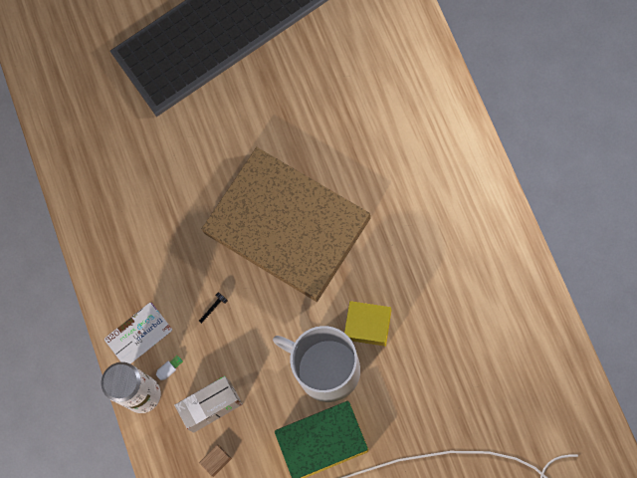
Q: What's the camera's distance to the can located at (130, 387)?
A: 1.55 m
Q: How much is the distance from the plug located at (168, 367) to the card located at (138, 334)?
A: 0.07 m
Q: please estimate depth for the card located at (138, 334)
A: 1.70 m
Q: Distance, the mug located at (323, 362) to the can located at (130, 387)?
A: 0.28 m
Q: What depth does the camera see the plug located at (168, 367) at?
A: 1.67 m
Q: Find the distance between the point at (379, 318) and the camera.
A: 1.65 m
